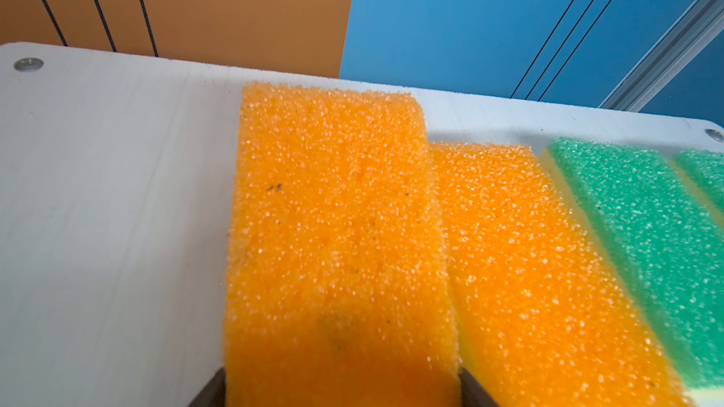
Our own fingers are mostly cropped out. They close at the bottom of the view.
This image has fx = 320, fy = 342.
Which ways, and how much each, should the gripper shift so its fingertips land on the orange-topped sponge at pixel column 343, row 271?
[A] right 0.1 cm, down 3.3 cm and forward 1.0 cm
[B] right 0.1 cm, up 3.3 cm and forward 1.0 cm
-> B
